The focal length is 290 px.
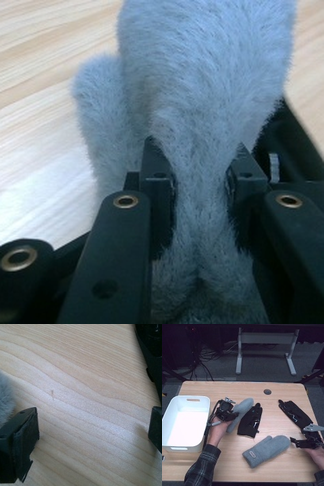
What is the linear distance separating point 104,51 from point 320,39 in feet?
0.63

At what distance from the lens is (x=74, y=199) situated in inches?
7.14

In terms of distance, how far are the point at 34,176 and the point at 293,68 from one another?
21.7 cm

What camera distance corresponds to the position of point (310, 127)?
0.713ft

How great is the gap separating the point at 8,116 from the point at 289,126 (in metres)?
0.19

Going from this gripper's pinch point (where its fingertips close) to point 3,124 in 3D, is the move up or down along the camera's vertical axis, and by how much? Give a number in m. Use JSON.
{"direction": "up", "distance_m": 0.020}

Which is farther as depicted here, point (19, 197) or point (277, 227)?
point (19, 197)

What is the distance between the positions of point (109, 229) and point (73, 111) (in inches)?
6.14

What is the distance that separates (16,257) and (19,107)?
0.17 m

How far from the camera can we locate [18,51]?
224mm

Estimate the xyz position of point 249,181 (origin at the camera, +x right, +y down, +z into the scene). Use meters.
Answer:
(0.025, 0.006, 0.083)

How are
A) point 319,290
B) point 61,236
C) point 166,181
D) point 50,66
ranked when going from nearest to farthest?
point 319,290 → point 166,181 → point 61,236 → point 50,66

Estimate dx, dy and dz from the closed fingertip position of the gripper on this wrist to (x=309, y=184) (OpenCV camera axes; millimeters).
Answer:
(87, 19, 77)

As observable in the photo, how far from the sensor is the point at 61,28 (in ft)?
0.78

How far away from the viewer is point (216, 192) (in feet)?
0.30

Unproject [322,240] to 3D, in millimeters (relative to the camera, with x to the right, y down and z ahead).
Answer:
(34, 17, 61)

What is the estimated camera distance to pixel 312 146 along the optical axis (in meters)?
0.20

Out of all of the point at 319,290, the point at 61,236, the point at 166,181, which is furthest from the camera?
the point at 61,236

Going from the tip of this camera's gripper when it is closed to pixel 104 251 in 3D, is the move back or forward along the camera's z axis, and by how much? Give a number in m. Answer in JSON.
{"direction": "back", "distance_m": 0.047}

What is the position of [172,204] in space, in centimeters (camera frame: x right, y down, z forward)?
(0.3, 1.3, 8.8)

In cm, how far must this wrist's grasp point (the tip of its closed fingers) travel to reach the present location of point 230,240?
3.7

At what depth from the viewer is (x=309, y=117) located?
0.22 meters

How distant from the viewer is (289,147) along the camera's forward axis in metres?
0.19

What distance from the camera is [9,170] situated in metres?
0.18

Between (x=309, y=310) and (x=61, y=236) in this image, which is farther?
(x=61, y=236)

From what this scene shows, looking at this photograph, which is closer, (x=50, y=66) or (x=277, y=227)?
(x=277, y=227)

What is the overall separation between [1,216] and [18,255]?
127mm
